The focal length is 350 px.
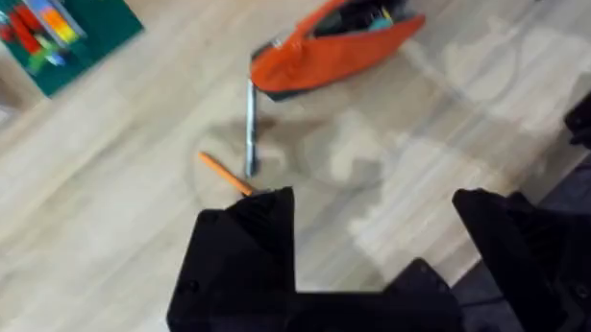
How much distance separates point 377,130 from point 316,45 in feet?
0.54

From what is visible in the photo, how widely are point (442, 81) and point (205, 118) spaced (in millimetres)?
346

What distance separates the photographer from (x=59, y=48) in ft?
1.48

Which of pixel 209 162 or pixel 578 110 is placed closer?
pixel 209 162

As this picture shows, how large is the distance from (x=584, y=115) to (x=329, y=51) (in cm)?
40.3

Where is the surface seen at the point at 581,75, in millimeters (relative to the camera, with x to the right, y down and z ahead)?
(429, -136, 526)

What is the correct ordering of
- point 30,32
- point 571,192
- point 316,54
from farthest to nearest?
point 571,192
point 30,32
point 316,54

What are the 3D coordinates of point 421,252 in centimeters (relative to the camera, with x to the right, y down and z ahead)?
(18.6, 12.8, 51.5)

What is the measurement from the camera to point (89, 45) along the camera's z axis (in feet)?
1.56

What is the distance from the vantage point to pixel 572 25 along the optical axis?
20.62 inches

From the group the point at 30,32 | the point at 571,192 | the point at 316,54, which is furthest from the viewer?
the point at 571,192

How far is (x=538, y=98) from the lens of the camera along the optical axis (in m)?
0.52

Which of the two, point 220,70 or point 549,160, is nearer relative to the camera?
point 220,70

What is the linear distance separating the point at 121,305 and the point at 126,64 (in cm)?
33.4

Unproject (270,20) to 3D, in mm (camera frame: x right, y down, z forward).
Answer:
(-35, -204, 494)

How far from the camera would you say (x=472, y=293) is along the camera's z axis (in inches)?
20.28

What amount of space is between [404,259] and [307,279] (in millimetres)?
146

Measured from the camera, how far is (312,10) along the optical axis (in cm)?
49.8

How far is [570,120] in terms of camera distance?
0.52 m

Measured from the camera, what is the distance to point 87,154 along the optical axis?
0.48 m

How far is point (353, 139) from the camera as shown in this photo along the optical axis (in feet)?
1.65

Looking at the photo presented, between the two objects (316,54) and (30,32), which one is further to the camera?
(30,32)

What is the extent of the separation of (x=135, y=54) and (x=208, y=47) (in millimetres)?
98
